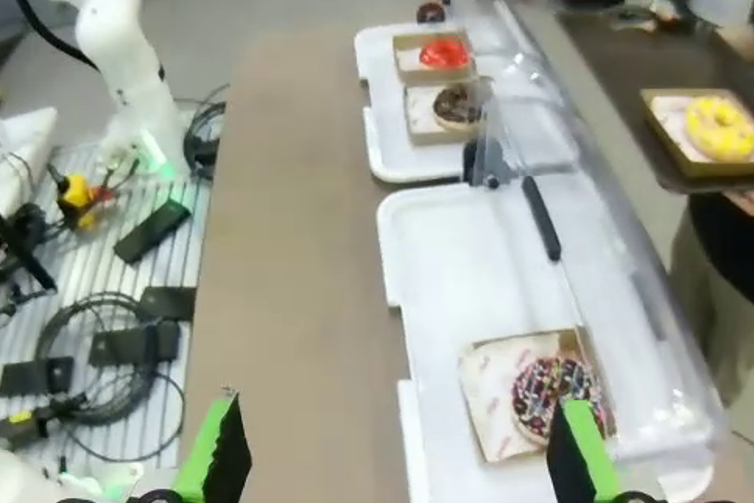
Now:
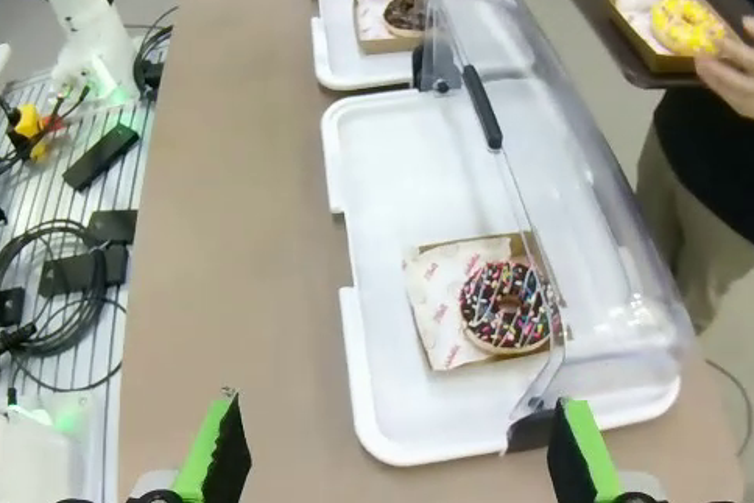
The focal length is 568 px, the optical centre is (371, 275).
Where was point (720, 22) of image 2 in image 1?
[751, 123]
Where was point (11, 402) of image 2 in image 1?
[62, 469]
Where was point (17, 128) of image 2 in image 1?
[67, 196]
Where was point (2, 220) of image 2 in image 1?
[52, 288]
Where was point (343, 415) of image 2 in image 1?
[400, 500]
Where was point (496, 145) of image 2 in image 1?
[555, 257]
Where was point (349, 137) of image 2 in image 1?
[403, 231]
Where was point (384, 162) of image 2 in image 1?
[436, 256]
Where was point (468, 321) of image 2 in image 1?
[520, 415]
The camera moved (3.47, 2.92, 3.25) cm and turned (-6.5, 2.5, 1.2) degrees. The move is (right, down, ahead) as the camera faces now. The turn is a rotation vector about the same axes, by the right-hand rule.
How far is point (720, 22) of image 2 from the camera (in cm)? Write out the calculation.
Same point in image 1: (751, 123)
Lens distortion: too large to triangulate
Depth ≈ 50.3 cm
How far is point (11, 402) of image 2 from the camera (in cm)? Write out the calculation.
Same point in image 1: (62, 469)
Lens distortion: too large to triangulate
Depth ≈ 62.7 cm
